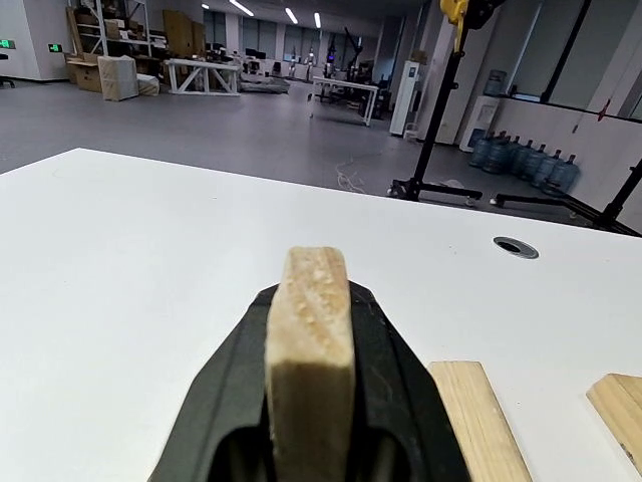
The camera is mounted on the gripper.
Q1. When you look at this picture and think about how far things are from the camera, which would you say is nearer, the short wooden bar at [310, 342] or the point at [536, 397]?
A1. The short wooden bar at [310, 342]

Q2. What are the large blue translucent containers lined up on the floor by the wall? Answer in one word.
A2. Bottles

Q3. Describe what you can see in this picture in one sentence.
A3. A dark gripper holds a light wooden piece over a white table with two more wooden pieces on the right, in a large room with a grey floor, work tables, shelving, boxes and blue water bottles in the background.

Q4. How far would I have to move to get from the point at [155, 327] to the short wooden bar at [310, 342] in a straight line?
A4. 202 mm

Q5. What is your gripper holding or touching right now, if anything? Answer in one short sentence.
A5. My gripper is holding a pale wooden block.

